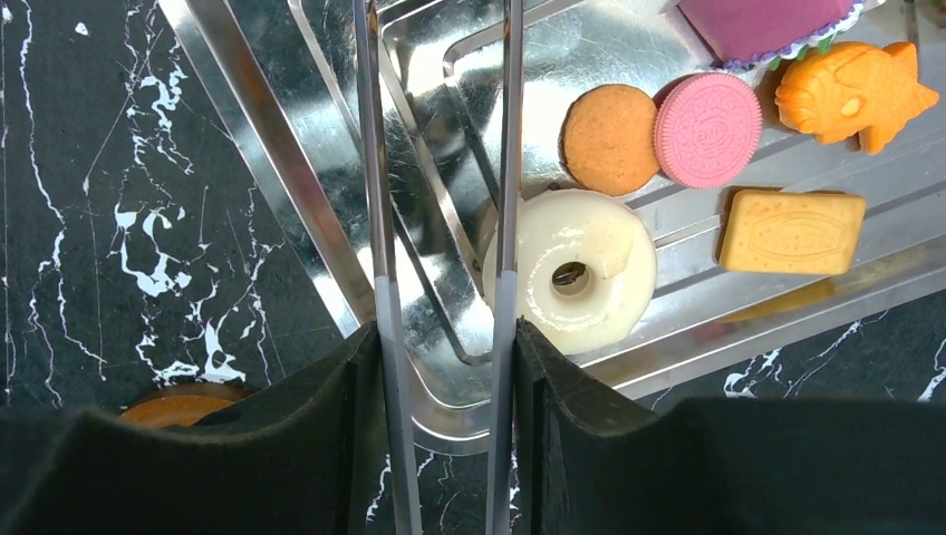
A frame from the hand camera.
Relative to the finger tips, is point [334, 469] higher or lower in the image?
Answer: lower
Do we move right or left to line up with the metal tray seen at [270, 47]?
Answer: left
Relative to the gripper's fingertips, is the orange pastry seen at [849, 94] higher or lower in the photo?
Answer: higher
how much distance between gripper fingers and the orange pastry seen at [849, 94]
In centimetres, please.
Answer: 17.3
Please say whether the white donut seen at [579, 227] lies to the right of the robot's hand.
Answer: yes
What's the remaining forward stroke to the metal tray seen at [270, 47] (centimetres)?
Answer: 10.4
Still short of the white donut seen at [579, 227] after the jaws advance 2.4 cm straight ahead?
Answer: yes
